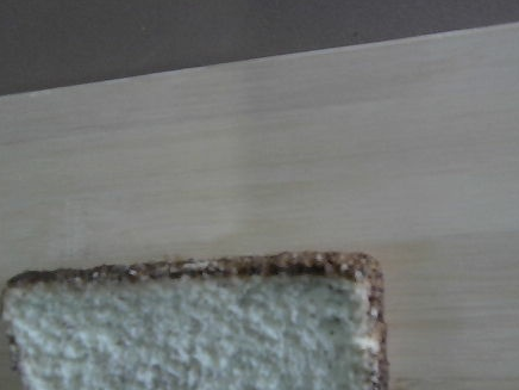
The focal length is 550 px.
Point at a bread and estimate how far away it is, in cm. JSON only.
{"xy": [183, 387], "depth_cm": 14.6}
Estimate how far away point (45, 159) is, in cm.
17.3
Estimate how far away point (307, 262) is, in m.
0.140
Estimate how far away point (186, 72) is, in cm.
16.5
